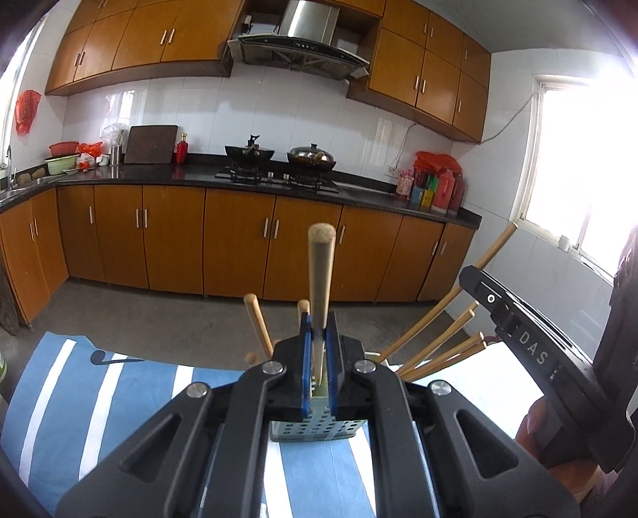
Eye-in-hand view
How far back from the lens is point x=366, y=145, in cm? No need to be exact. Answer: 176 cm
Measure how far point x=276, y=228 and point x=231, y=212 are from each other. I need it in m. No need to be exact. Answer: 0.26 m
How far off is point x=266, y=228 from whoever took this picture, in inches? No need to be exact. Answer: 52 in
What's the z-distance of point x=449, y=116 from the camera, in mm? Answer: 1412 mm
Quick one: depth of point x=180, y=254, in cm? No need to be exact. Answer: 125 cm
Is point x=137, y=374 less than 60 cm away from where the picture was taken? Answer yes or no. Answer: Yes
